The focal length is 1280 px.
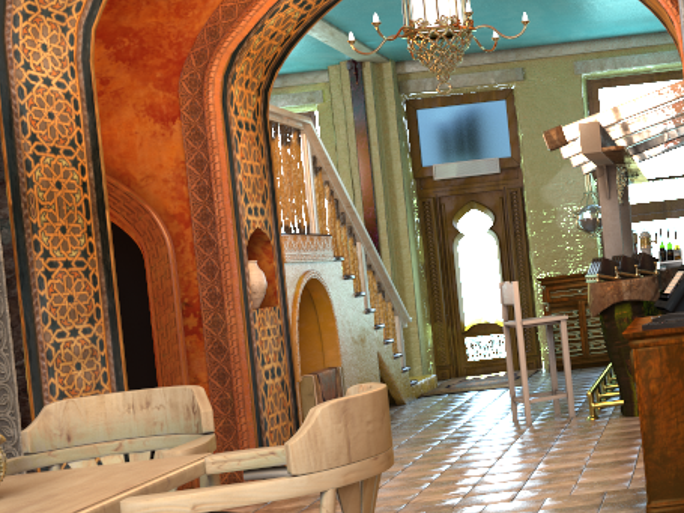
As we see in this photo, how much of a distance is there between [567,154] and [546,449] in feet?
11.3

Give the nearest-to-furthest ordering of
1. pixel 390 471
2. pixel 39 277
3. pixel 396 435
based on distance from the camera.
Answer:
pixel 39 277, pixel 390 471, pixel 396 435

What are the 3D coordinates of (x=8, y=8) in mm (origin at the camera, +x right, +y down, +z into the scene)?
(-1711, -1317, 7605)

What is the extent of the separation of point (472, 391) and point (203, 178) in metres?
6.26

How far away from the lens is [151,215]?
10639 millimetres

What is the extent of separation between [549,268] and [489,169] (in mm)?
1620

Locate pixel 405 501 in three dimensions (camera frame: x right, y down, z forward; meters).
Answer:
(0.44, 1.61, 8.60)

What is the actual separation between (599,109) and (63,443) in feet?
44.9

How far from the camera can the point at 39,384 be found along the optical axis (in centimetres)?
752

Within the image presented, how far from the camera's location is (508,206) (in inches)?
703

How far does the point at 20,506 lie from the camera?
11.4 feet

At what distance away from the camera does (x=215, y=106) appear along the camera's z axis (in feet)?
34.4

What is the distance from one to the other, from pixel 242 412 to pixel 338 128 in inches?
322

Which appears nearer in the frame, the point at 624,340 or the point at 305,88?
the point at 624,340

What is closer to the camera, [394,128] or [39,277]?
[39,277]

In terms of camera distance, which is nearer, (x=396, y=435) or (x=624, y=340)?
(x=624, y=340)

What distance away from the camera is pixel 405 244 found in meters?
17.8

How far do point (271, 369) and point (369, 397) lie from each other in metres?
7.65

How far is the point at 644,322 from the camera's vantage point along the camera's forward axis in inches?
291

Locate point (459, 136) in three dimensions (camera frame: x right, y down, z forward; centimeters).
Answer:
(159, -167, 1809)

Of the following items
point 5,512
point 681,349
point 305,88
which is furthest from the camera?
point 305,88

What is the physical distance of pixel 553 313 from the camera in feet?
55.8

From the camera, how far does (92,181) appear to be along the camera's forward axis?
8.37m
